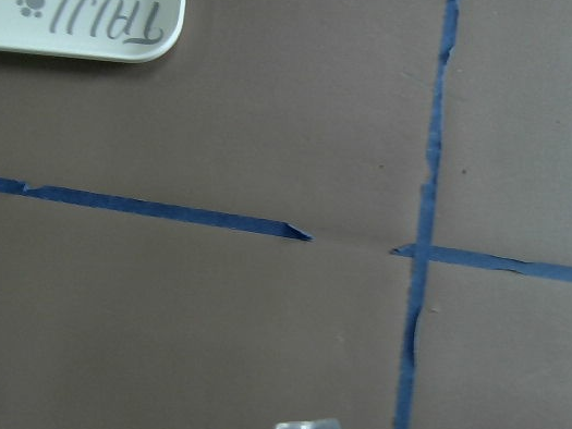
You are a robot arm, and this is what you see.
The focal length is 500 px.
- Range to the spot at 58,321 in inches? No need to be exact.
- 13 inches.
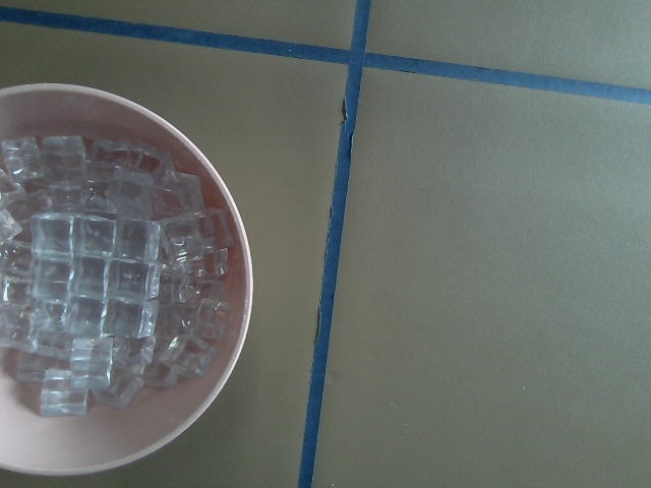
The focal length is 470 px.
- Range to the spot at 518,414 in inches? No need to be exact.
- 14 inches.
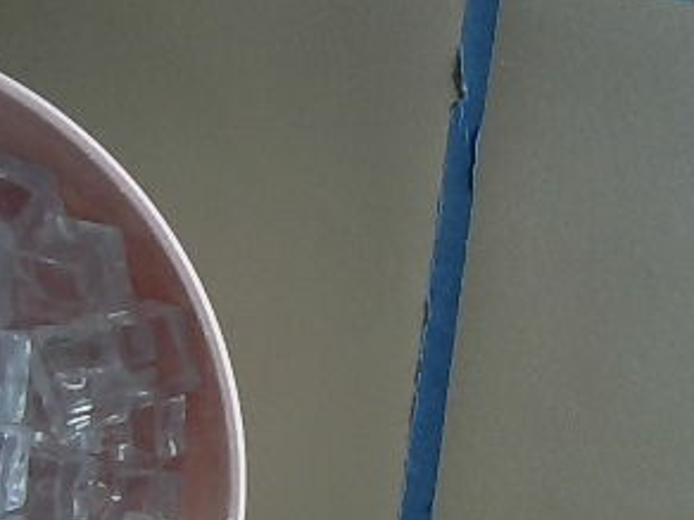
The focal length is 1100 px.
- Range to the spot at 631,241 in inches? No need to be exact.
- 13 inches.
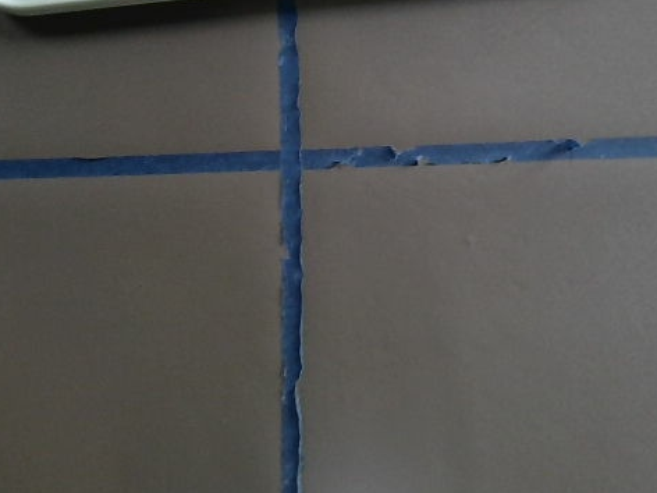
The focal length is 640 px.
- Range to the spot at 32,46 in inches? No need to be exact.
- 13 inches.
